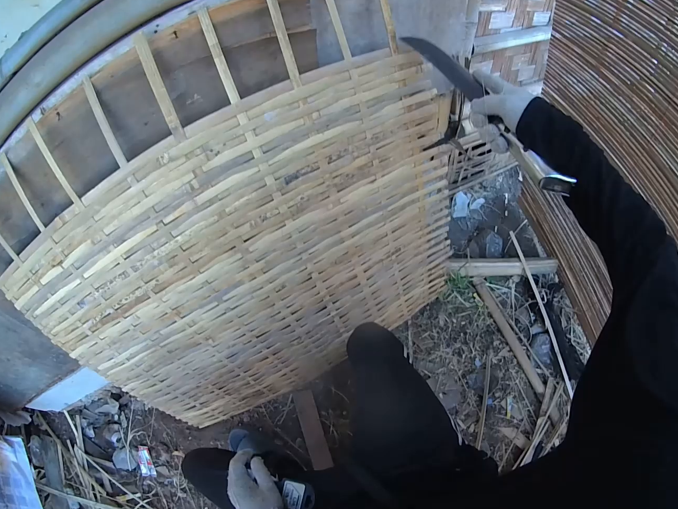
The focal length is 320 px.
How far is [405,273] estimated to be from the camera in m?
0.88

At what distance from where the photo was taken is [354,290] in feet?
2.66

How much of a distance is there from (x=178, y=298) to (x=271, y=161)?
323 mm

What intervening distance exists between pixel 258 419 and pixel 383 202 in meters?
0.77

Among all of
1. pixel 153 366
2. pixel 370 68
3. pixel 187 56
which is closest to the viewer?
pixel 187 56

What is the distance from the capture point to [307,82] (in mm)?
470

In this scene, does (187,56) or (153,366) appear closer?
(187,56)

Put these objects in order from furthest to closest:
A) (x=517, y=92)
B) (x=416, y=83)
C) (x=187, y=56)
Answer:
1. (x=416, y=83)
2. (x=187, y=56)
3. (x=517, y=92)

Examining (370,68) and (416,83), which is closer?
(370,68)

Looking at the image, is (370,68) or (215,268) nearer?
(370,68)

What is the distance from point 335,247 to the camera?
0.70 m

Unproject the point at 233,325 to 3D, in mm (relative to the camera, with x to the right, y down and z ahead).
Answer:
(-240, 159, 691)

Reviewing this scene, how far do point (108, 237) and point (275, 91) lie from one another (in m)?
0.37

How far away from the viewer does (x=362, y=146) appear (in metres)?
0.58

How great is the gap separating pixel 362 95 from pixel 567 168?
372 millimetres

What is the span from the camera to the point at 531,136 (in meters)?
0.31

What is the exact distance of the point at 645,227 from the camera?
0.22m

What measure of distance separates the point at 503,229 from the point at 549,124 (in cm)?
89.0

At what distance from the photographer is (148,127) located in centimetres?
44.1

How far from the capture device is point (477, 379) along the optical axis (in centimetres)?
92.4

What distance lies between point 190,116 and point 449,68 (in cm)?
43.6

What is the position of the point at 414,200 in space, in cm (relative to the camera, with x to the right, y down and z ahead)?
(17.5, -12.5, 72.8)

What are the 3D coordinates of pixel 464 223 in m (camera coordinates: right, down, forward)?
(0.465, -0.114, 1.130)
